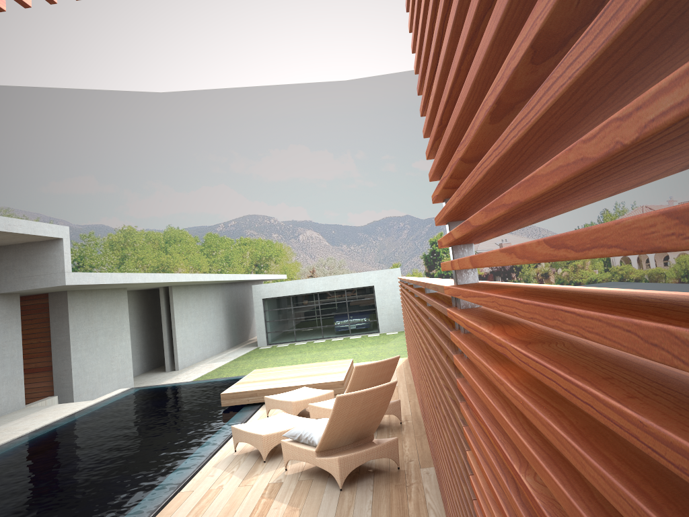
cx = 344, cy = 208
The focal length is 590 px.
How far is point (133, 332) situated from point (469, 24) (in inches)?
865

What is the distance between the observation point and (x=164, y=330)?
21159 mm

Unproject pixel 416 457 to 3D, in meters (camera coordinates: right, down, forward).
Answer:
(0.71, 2.45, 5.86)

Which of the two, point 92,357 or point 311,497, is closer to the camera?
point 311,497

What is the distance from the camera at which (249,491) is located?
5.46m

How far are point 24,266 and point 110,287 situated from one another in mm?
3875

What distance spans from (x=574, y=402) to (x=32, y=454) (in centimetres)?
909

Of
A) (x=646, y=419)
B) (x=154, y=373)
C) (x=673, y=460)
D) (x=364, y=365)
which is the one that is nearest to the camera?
(x=673, y=460)

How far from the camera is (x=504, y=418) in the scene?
4.03 ft

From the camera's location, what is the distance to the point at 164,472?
6.41 meters

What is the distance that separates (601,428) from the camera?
0.79 meters

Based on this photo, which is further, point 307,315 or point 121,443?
point 307,315

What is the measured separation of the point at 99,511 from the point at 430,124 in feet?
16.9

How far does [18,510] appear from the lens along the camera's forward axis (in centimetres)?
570

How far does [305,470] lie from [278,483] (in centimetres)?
36

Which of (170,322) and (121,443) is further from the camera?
(170,322)

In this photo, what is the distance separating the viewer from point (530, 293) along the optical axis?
1073mm

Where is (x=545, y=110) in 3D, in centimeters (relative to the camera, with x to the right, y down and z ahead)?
(23, -11, 68)

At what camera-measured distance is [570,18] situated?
64 cm

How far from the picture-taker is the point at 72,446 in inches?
321

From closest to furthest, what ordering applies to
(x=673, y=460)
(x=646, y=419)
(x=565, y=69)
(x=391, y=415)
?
1. (x=673, y=460)
2. (x=646, y=419)
3. (x=565, y=69)
4. (x=391, y=415)

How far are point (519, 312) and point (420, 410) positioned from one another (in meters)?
7.37

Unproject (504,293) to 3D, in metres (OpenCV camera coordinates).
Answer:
(0.31, 0.17, 1.15)
